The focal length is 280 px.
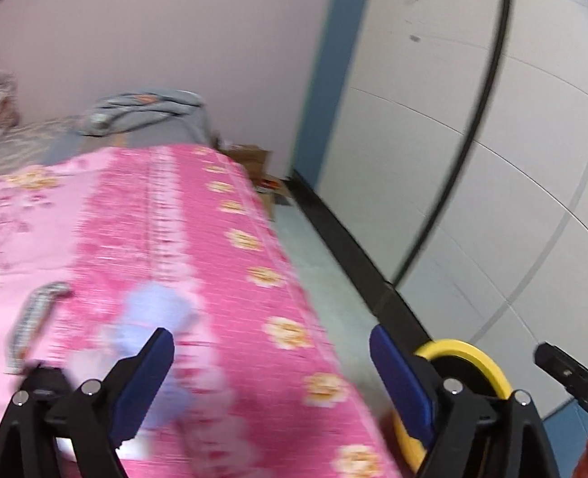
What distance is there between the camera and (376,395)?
849 millimetres

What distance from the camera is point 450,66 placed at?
0.686 m

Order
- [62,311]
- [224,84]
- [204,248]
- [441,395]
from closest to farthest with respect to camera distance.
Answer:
[441,395], [62,311], [204,248], [224,84]

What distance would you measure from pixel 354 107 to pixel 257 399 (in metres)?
1.279

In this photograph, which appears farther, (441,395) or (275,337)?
(275,337)

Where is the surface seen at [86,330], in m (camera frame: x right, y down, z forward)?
(-0.222, 0.096, 0.224)

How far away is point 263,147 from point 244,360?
1.612 m

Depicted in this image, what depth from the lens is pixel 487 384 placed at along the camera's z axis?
0.367 m

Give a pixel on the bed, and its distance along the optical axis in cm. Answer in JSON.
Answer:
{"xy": [163, 228], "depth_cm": 39.6}

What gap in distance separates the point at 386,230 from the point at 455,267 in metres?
0.352

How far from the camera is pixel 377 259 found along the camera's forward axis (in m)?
1.135

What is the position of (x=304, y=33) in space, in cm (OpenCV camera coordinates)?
(9.2, -122.2, 131.1)

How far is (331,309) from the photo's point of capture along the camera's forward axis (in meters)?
1.145

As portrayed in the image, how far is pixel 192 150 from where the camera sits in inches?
27.98

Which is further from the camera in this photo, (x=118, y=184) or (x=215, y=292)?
(x=118, y=184)

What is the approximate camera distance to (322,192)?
151.3cm

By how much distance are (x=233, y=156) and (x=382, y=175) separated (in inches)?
29.40

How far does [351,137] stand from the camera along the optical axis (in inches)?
48.79
